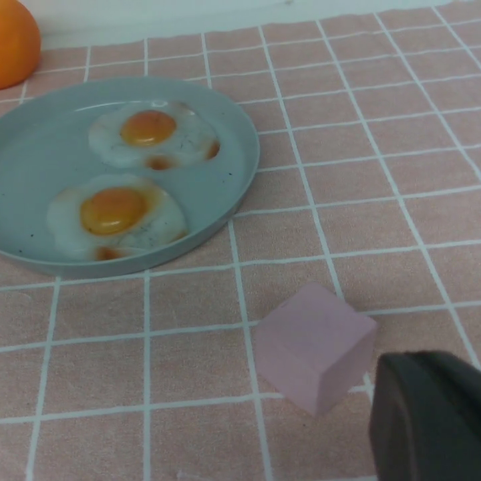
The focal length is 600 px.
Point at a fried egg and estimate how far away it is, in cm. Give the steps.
Position in the image: (155, 135)
Edges: (89, 135), (216, 135)
Size in the image = 216 - 89 = 127 px
Actual size ≈ 8.5 cm
Depth = focal length * actual size / size in the image = 600 * 8.5 / 127 = 40.2 cm
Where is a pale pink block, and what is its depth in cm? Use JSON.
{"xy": [315, 336], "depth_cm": 23.5}
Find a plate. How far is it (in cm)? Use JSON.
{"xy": [27, 157], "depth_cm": 40.1}
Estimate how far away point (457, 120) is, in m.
0.387
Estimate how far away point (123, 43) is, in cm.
51.6
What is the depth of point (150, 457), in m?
0.245
